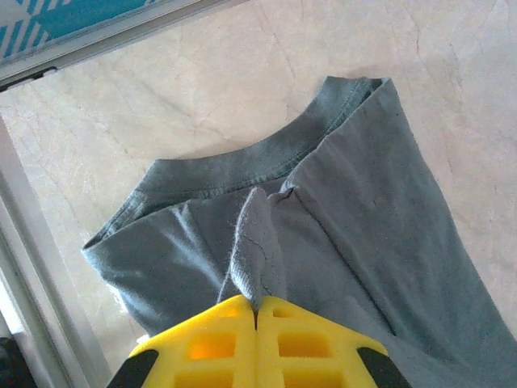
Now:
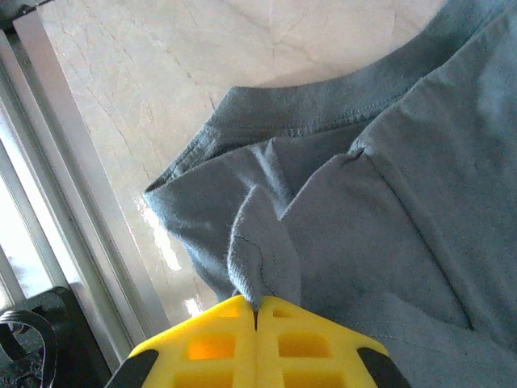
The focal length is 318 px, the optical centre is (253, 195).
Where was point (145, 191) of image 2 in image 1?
[84, 248]
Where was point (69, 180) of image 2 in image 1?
[17, 239]
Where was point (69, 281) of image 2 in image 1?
[13, 332]
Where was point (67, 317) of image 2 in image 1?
[9, 365]
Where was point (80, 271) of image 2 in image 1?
[23, 320]
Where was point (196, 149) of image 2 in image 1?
[127, 210]
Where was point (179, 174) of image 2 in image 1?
[114, 231]
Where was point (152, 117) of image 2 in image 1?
[93, 185]
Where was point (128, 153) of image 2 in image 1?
[72, 215]
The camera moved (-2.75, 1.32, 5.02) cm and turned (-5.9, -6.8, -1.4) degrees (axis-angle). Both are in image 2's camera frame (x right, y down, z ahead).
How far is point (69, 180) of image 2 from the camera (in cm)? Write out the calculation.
In image 1: (17, 239)
Lens distortion: small
With the camera's turn undone = (17, 239) rotated by (5.9, 6.8, 1.4) degrees = (72, 199)
Shift in y = 199 - 180 = 19 px
Pixels from centre = 199 - 195 = 4 px
Depth = (focal length * move down - pixels from centre * move ahead) / shift = (318 * 1.32 - 4 * 5.02) / 19 = (419.76 - 20.08) / 19 = 399.68 / 19 = 21.0 cm
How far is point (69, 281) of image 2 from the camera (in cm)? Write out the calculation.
In image 1: (13, 332)
Lens distortion: small
With the camera's turn undone = (13, 332) rotated by (5.9, 6.8, 1.4) degrees = (72, 281)
Shift in x = 72 - 69 = 3 px, too small to triangulate
Depth by eye ≈ 20.3 cm
